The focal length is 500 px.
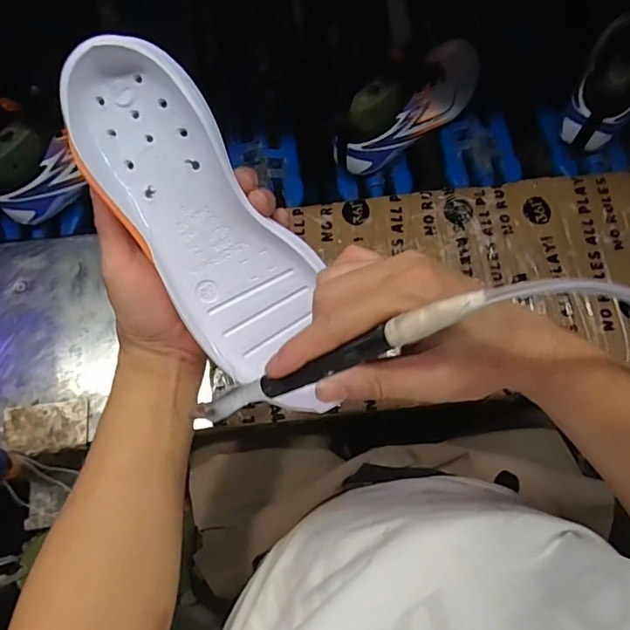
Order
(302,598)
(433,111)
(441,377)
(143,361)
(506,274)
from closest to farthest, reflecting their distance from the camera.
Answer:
(441,377)
(302,598)
(143,361)
(506,274)
(433,111)

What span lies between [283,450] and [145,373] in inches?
10.27

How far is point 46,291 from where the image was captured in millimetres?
556

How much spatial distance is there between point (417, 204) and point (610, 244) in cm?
21.6

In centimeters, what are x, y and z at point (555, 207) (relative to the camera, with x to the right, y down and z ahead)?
(27.4, -12.3, 57.2)

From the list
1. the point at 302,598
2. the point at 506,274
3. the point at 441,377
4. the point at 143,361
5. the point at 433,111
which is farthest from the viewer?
the point at 433,111

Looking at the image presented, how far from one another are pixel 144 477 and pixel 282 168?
435 mm

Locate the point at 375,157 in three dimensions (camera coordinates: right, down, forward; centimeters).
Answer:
(7.2, -18.7, 59.6)

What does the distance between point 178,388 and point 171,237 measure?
0.347 feet

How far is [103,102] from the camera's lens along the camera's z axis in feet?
1.023

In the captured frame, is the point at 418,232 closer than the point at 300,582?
No

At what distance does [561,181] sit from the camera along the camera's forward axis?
0.584m

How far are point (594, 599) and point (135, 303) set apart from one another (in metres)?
0.304

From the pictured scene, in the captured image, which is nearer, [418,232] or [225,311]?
[225,311]

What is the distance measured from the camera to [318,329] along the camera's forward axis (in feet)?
0.839

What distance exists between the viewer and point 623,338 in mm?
529

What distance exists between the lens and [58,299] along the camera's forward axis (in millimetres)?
556

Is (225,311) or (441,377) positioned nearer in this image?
(441,377)

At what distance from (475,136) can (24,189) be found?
1.798 ft

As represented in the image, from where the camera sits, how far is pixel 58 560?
11.96 inches

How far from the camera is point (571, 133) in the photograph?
61.6cm

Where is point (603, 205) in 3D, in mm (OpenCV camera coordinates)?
(327, -124, 568)

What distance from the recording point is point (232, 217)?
332 millimetres
